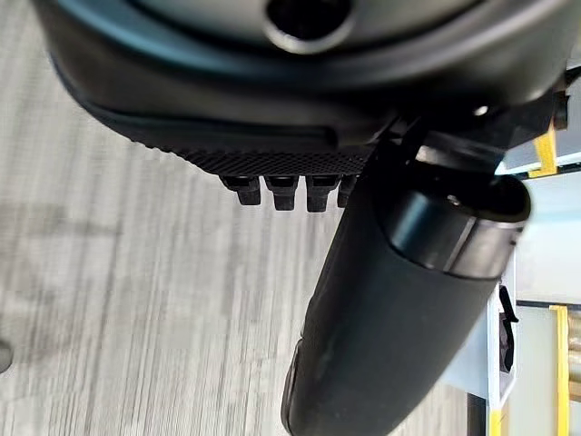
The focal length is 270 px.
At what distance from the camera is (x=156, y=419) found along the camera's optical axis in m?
0.579

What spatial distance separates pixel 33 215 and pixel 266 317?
1.813ft

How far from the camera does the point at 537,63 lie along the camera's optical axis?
42 mm

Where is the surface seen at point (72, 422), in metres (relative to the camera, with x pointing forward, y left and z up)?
(0.476, 0.406, -0.332)

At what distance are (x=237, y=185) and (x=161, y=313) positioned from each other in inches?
21.97

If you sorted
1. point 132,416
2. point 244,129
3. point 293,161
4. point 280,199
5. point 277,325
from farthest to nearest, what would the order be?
point 277,325 > point 132,416 > point 280,199 > point 293,161 > point 244,129

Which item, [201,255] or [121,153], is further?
[201,255]

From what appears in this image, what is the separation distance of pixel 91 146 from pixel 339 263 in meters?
0.594

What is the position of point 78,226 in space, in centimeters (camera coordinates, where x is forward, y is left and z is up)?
(48.0, 39.4, 0.8)

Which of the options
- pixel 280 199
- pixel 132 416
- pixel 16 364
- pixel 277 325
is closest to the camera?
pixel 280 199

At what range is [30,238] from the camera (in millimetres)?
438

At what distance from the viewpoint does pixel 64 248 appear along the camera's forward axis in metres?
0.469

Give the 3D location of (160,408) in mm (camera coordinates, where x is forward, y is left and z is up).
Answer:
(583, 305, -370)

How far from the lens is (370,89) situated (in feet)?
0.152

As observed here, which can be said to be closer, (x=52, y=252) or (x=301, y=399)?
(x=301, y=399)

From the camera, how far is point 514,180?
0.063m

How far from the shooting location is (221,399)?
691mm

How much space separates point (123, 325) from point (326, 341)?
0.602 metres

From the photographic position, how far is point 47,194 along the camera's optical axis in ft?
1.476

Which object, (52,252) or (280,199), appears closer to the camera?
(280,199)

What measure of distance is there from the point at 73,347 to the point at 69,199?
254 mm

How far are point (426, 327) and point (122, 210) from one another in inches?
23.57

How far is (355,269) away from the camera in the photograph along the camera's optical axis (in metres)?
0.063
